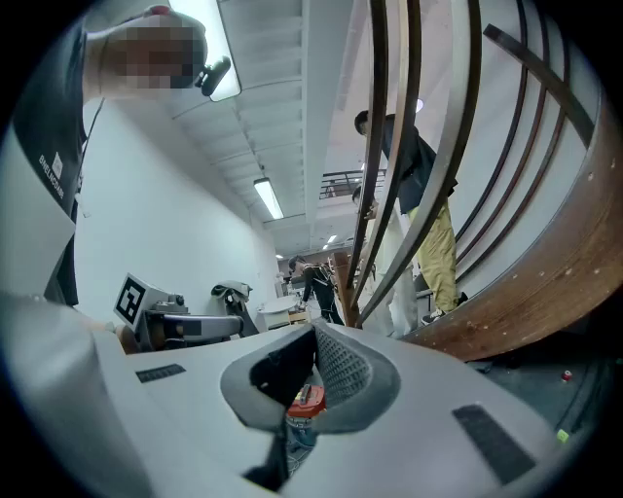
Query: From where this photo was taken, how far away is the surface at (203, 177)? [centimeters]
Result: 131.7
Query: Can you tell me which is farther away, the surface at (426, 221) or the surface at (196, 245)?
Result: surface at (196, 245)
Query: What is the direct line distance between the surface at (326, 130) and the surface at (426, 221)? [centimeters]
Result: 141.3
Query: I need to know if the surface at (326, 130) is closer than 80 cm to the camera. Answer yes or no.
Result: no
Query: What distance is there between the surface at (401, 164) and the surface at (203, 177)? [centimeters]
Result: 183.7
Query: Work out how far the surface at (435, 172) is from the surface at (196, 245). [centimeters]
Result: 160.6
